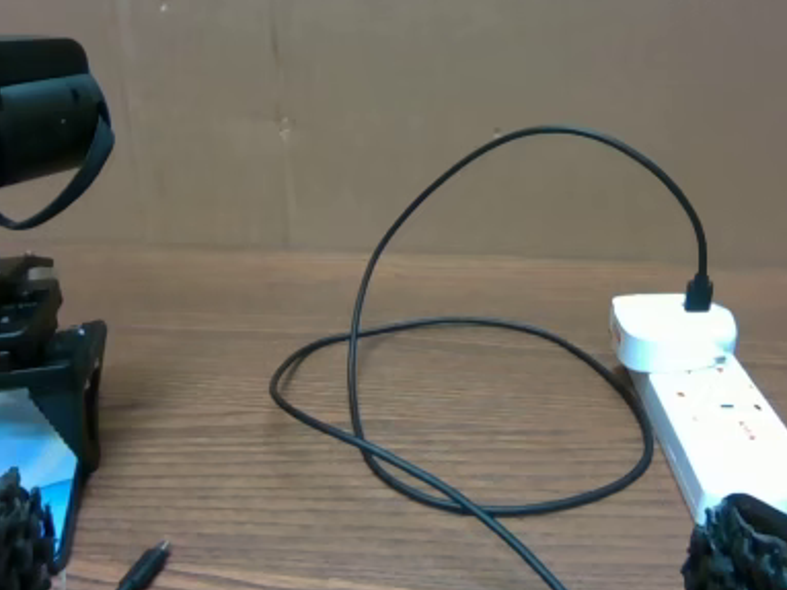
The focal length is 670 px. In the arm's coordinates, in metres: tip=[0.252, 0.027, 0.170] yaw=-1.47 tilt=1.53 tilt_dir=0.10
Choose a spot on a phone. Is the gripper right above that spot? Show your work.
Phone: pixel (9, 438)
Where the gripper would land: below the image
Gap right in the image: about -0.208 m
Gap up in the image: about 0.209 m
Image right, in the arm's axes = (cos(yaw), sin(yaw)) = (cos(-1.47), sin(-1.47)) = (0.101, -0.995)
Image up, in the arm's axes = (-sin(yaw), cos(yaw)) = (0.995, 0.101)
Move = gap right * image right + gap up * image up = -0.208 * (0.101, -0.995) + 0.209 * (0.995, 0.101) = (0.187, 0.228) m
Goal = tip + move = (0.252, 0.027) + (0.187, 0.228) = (0.439, 0.255) m
Length of the move = sqrt(0.187^2 + 0.228^2) = 0.295 m
Lined up (within 0.02 m)? 0.295 >= 0.02, so no
